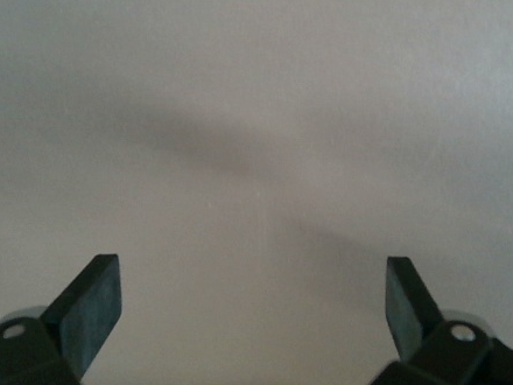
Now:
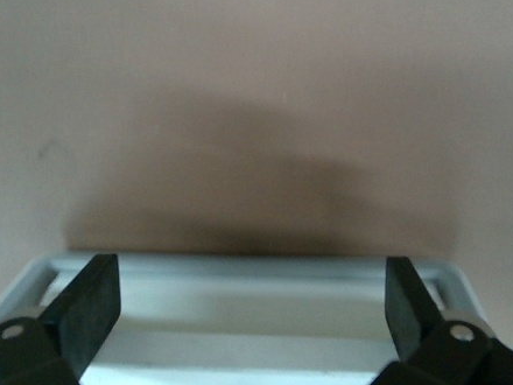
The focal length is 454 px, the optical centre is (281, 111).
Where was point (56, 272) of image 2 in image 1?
out of view
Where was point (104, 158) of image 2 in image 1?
out of view
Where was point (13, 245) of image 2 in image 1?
out of view
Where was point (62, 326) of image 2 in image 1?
on the gripper
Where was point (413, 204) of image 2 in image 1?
out of view
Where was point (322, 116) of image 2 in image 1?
out of view
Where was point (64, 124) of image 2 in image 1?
out of view
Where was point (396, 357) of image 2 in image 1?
on the gripper
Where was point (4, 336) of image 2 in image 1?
on the gripper
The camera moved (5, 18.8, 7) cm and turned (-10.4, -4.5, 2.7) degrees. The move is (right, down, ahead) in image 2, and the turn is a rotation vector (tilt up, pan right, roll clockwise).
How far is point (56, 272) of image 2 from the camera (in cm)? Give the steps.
In image 1: out of view, so can't triangulate
Depth ≈ 30.2 cm
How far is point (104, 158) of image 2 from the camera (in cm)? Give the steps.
In image 1: out of view, so can't triangulate
Depth ≈ 28.6 cm
